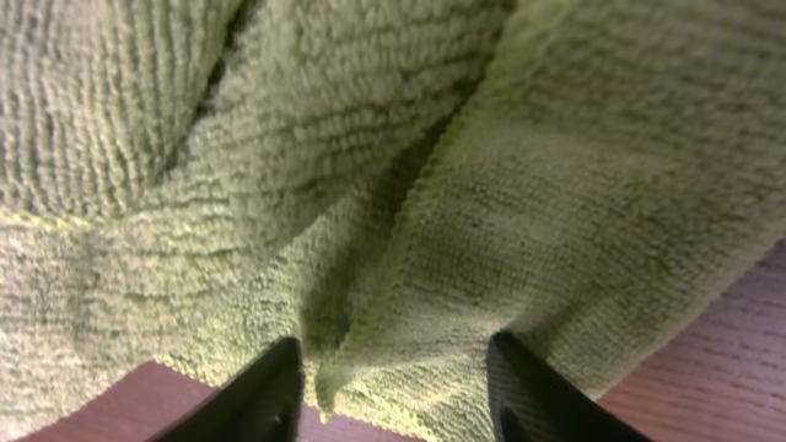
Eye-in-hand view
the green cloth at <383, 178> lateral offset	Left 0.1 centimeters.
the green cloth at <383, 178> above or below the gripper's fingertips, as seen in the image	Above.
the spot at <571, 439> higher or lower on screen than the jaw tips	Lower.
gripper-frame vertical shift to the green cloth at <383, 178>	Up 4.7 centimeters.
